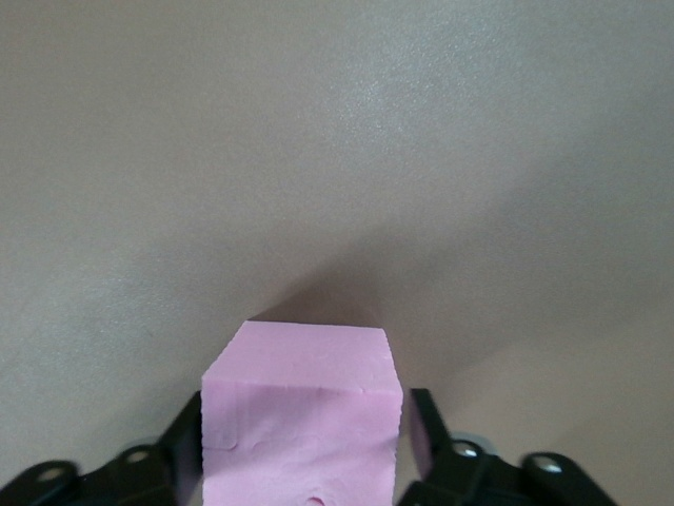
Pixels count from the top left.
> what is distance between the pink cube at [304, 420] and pixel [80, 167]
Use metres.
About 0.141 metres
> How far is the pink cube at [304, 420] from me, looking through this camera? Use metres.
About 0.120 metres
> what depth is pixel [286, 408] at
Use metres.
About 0.120 metres
> Not the pixel distance, the real one: how far is pixel [531, 149] from pixel [536, 128]? Use metres.
About 0.009 metres
> Camera-to-pixel [531, 149] range? Use metres.
About 0.173 metres
> Can you tell how far pixel [80, 167] is from the camera? Use metres.
About 0.171 metres
> How far is pixel [648, 417] from where the picture was taken? Use metres.
About 0.191 metres
> Estimate the camera's range to pixel [536, 128]. Use metres.
About 0.171 metres
